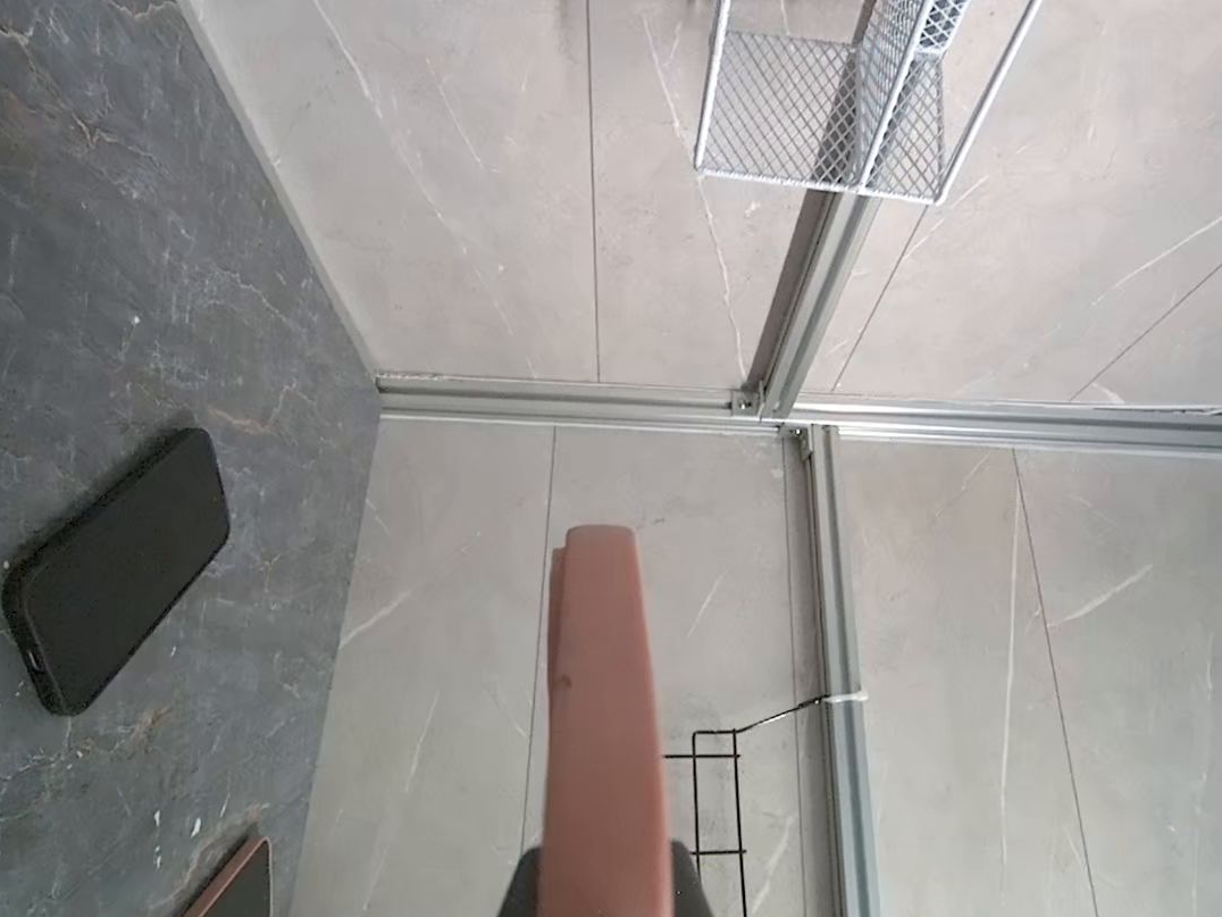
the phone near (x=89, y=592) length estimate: 15 cm
